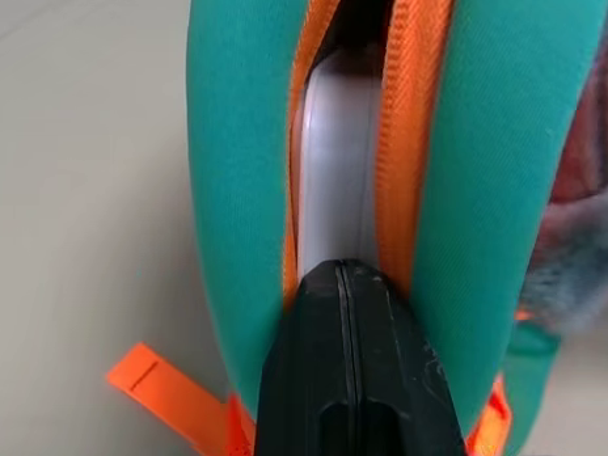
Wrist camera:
Farther one, the spot at (430, 406) or the point at (337, 165)?
The point at (337, 165), by depth.
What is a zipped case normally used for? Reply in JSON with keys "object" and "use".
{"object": "zipped case", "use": "storing and carrying small items"}
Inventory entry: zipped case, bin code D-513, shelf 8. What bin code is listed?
The bin code listed is D-513.
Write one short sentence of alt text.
A black gripper reaches toward a pale object inside an open teal case with orange trim.
I wonder if the spot at (391, 347) is further away from the camera than the spot at (355, 98).
no
How far is the spot at (397, 126) from me, looking through this camera in metres?
0.097 m from the camera.
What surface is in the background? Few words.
A plain, light grey surface
